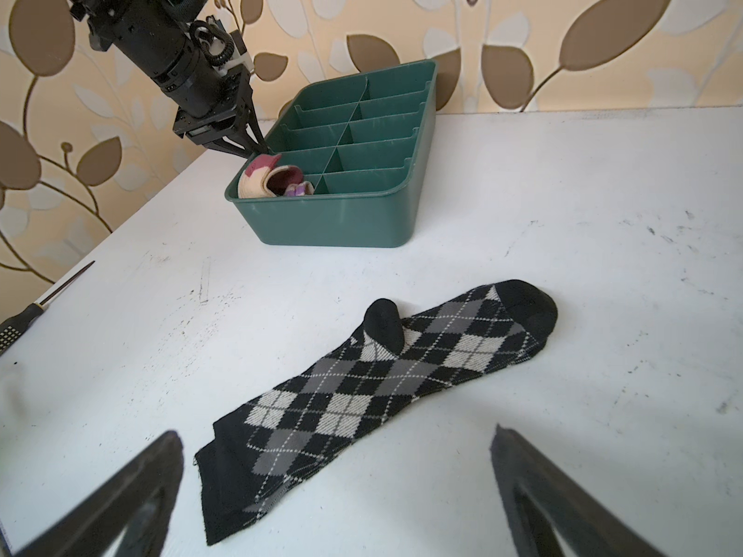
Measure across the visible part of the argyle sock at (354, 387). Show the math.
Real size ≈ 31.2 cm
Opposite edges: (201, 479), (529, 284)
Apparent size = √((529 − 201)² + (479 − 284)²) = 382 px
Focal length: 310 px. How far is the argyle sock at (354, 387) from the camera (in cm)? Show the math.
Distance = focal length × real size / apparent size = 310 × 31.2 / 382 = 25.3 cm
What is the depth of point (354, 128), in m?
0.46
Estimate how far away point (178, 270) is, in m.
0.46
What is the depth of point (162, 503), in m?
0.08
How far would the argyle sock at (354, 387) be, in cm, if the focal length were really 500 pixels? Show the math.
Distance = focal length × real size / apparent size = 500 × 31.2 / 382 = 40.8 cm
